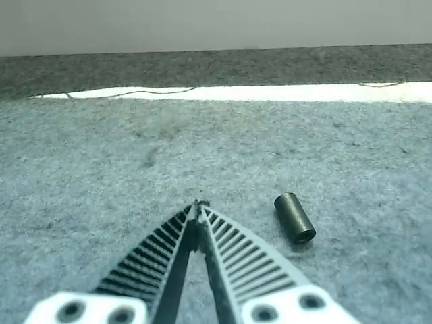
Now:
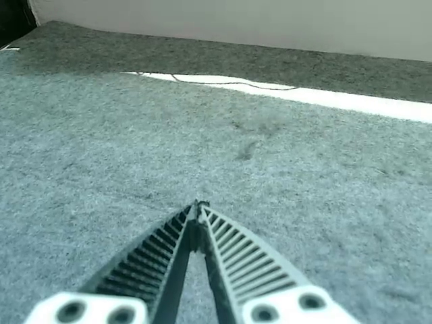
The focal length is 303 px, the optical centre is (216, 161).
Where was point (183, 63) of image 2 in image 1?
[78, 79]
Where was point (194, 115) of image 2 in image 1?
[93, 131]
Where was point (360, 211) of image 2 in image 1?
[259, 194]
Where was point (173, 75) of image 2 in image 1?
[68, 94]
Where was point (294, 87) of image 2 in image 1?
[192, 88]
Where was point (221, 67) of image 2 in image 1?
[117, 79]
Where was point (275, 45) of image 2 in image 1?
[170, 49]
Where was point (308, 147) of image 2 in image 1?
[209, 143]
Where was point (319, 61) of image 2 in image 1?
[213, 59]
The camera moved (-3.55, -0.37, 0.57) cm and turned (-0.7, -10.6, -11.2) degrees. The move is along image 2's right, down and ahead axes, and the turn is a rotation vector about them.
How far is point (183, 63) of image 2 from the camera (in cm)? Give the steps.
Same point in image 1: (78, 79)
Lens distortion: small
Corrected for the turn = (78, 79) rotated by (0.7, 10.6, 11.2) degrees = (158, 61)
Shift in x = 158 - 183 = -25 px
Pixels from centre = 158 - 216 = -58 px
Depth = (focal length * move right - pixels from centre * move ahead) / shift = (303 * (-3.55) - (-58) * 0.57) / (-25) = (-1075.65 - (-33.06)) / (-25) = -1042.59 / (-25) = 41.7 cm
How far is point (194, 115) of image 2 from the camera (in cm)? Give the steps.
Same point in image 1: (93, 131)
Lens distortion: small
Corrected for the turn = (93, 131) rotated by (0.7, 10.6, 11.2) degrees = (162, 112)
Shift in x = 162 - 194 = -32 px
Pixels from centre = 162 - 216 = -54 px
Depth = (focal length * move right - pixels from centre * move ahead) / shift = (303 * (-3.55) - (-54) * 0.57) / (-32) = (-1075.65 - (-30.78)) / (-32) = -1044.87 / (-32) = 32.7 cm
